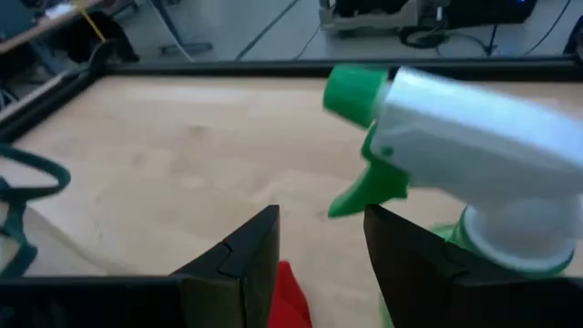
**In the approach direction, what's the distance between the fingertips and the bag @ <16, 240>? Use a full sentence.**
The forward offset of the bag @ <16, 240> from the gripper's fingertips along the approach axis is 4.1 centimetres.

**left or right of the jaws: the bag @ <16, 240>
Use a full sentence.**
Horizontally, the bag @ <16, 240> is offset from the gripper to the left.

